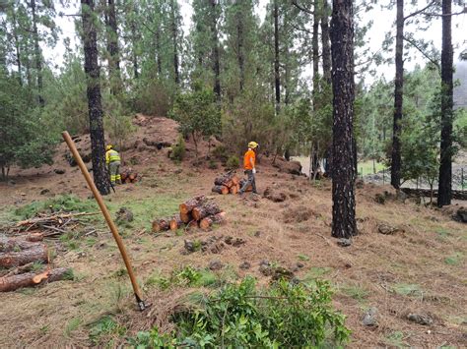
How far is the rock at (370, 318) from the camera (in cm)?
318.1
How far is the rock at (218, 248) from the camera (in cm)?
514.1
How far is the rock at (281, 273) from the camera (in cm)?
414.5
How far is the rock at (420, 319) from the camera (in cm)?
324.8
